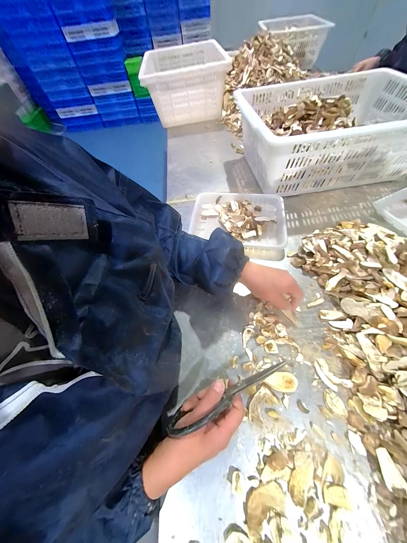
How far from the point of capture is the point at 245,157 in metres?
0.688

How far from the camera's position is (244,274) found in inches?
13.23

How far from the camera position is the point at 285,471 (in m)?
0.263

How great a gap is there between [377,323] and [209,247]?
12.95 inches

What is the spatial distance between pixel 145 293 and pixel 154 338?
0.188 feet

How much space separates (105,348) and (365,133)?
0.673 m

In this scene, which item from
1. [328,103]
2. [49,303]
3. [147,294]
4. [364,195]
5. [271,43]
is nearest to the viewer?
[49,303]

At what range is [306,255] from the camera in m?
0.444

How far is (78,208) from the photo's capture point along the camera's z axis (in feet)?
0.425

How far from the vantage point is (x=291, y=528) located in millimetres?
235

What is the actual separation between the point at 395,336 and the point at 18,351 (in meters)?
0.494

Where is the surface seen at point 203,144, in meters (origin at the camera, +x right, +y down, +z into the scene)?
(0.001, -0.576, 0.810)

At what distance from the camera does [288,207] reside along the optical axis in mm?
551

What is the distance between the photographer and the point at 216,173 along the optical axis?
681mm

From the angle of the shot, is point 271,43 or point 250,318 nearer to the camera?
point 250,318

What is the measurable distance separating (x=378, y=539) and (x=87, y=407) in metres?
0.406

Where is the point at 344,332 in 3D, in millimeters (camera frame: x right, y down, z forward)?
(279, 120, 353)

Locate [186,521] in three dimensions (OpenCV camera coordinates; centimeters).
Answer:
(-2.4, 34.9, 24.9)

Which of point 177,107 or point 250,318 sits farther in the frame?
point 177,107

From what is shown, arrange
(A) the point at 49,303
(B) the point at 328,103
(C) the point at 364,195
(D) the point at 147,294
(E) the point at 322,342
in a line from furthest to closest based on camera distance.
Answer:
(C) the point at 364,195, (B) the point at 328,103, (E) the point at 322,342, (D) the point at 147,294, (A) the point at 49,303

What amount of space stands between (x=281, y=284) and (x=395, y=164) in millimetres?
582

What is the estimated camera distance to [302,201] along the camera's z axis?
22.17 inches

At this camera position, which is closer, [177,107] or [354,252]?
[354,252]
